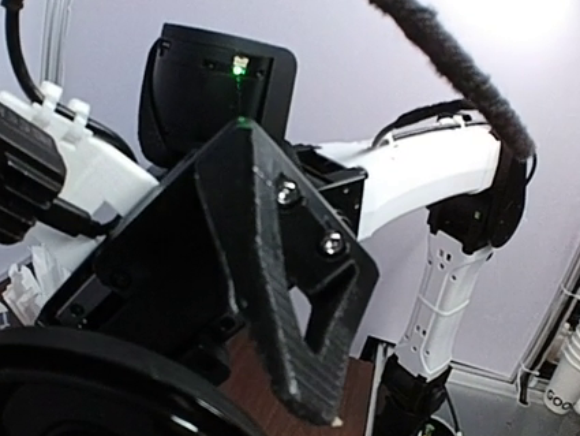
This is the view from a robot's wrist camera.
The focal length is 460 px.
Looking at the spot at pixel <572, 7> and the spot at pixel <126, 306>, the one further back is the spot at pixel <572, 7>.
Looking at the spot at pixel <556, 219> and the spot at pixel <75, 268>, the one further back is the spot at pixel <556, 219>.
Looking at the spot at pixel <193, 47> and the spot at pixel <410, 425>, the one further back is the spot at pixel <410, 425>.
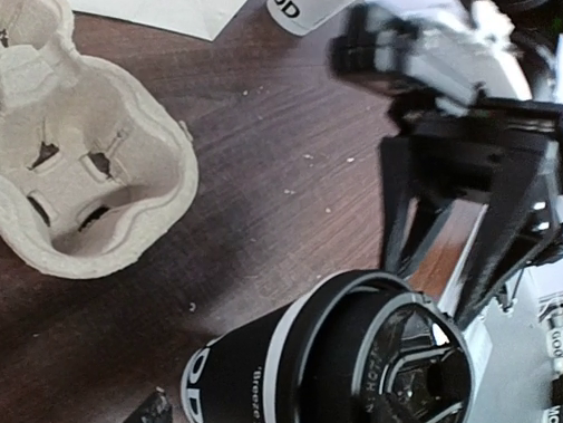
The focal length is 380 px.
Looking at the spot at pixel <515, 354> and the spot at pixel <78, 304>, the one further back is the spot at pixel <515, 354>.
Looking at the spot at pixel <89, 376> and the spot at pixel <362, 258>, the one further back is the spot at pixel <362, 258>.
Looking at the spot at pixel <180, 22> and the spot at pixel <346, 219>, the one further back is the spot at pixel <346, 219>.
